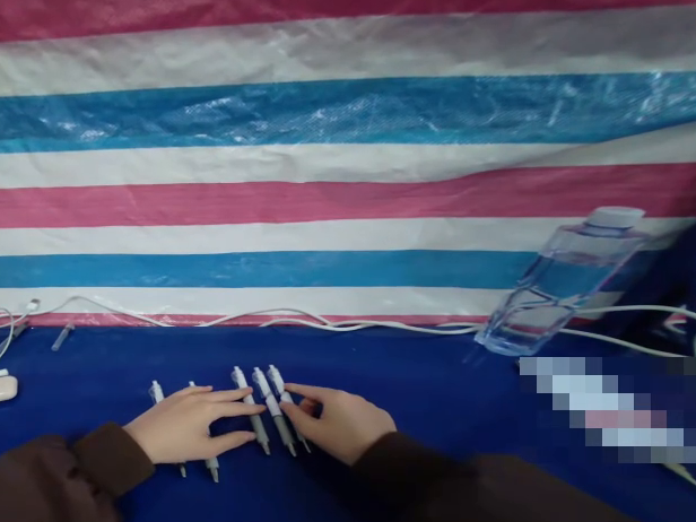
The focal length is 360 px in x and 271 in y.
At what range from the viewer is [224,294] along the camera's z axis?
22.16 inches

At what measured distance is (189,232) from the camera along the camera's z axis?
1.604 ft

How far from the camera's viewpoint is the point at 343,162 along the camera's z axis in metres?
0.498

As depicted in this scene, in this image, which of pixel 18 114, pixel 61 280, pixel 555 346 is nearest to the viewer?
pixel 18 114

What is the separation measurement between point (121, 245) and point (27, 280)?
18.6 centimetres

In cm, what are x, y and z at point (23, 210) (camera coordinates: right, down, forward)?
(-41.6, -11.2, 38.5)

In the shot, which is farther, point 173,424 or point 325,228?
point 325,228

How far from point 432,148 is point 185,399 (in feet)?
1.460

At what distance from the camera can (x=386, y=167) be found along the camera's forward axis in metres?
0.514

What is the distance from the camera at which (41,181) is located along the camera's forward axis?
1.266 feet

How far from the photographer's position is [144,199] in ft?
1.489

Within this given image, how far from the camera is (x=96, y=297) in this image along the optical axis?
47.7cm

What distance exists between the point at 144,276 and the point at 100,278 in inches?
2.97

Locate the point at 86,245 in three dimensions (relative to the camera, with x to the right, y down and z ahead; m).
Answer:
(-0.352, -0.045, 0.440)

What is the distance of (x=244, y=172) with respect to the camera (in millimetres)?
476

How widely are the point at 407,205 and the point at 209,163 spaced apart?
26.7 cm

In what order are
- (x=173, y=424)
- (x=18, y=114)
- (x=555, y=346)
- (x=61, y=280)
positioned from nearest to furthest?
(x=173, y=424) → (x=18, y=114) → (x=61, y=280) → (x=555, y=346)

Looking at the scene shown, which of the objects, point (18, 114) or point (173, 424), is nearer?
point (173, 424)

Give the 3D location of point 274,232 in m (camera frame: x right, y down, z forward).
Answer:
(-0.094, -0.057, 0.538)

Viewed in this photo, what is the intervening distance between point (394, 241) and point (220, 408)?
0.395 meters

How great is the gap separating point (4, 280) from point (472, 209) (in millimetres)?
682

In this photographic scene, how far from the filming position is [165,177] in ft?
1.473
